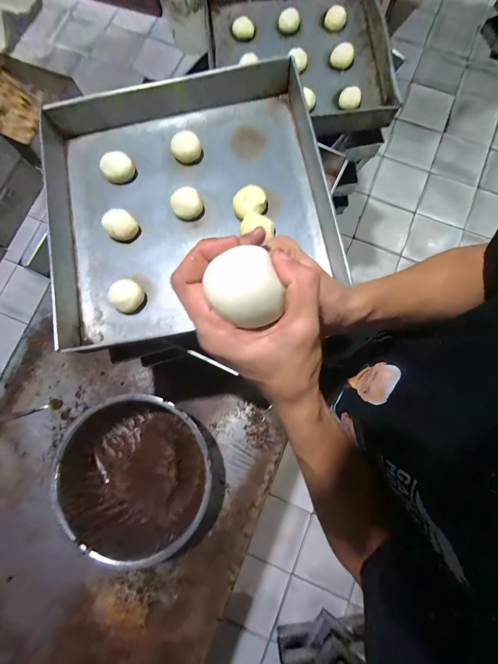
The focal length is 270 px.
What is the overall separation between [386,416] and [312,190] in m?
0.40

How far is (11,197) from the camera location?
5.595 ft

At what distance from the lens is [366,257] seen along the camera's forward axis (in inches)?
66.11

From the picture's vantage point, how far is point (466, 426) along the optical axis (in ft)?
0.90

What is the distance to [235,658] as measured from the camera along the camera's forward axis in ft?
4.37

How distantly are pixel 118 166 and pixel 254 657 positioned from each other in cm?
214.3

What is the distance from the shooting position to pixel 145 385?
2.453 feet

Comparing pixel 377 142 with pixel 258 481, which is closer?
pixel 258 481

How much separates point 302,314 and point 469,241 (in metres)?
2.15

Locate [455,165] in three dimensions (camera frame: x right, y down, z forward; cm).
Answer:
(141.8, -114.5, 182.1)

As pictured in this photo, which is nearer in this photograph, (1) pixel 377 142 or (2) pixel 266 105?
(2) pixel 266 105

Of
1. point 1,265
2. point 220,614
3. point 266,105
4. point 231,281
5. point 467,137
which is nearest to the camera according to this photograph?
point 231,281

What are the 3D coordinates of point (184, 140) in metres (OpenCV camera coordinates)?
(-0.118, -0.353, 0.489)

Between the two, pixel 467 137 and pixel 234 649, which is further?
pixel 467 137

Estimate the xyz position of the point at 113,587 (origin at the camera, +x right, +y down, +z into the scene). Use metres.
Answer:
(-0.357, 0.673, 0.701)

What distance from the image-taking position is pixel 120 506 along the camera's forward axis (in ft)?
2.23

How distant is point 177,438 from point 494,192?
2.46m

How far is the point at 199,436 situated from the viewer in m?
0.60

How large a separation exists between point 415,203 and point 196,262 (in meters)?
2.09

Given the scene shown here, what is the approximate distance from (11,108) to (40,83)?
1.226 feet

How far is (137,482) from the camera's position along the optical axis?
722mm

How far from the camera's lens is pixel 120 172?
1.624 feet

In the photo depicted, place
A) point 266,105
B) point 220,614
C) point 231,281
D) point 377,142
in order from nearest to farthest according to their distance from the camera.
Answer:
point 231,281 < point 266,105 < point 220,614 < point 377,142
